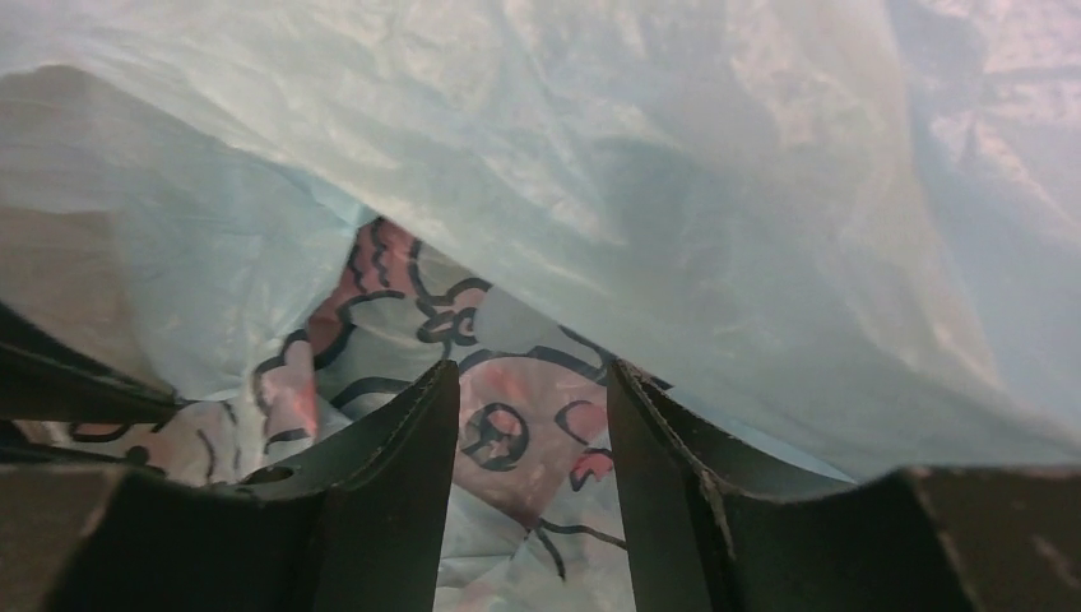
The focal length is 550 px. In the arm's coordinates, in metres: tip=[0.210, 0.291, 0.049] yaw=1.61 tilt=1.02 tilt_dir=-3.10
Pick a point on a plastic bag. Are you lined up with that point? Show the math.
Plastic bag: at (782, 216)
Going straight down, the gripper lands at: (535, 373)
Error right in the image ≈ 0.077 m
Error up in the image ≈ 0.048 m
Image right, in the arm's axes = (cos(yaw), sin(yaw)) = (cos(1.61), sin(1.61)) = (-0.039, 0.999)
Image up, in the arm's axes = (-sin(yaw), cos(yaw)) = (-0.999, -0.039)
Move = error right * image right + error up * image up = 0.077 * (-0.039, 0.999) + 0.048 * (-0.999, -0.039) = (-0.051, 0.075) m
New position = tip + move = (0.210, 0.291) + (-0.051, 0.075) = (0.159, 0.366) m
Length of the move = sqrt((-0.051)^2 + 0.075^2) = 0.091 m
Lined up (within 0.02 m)? 0.091 >= 0.02, so no
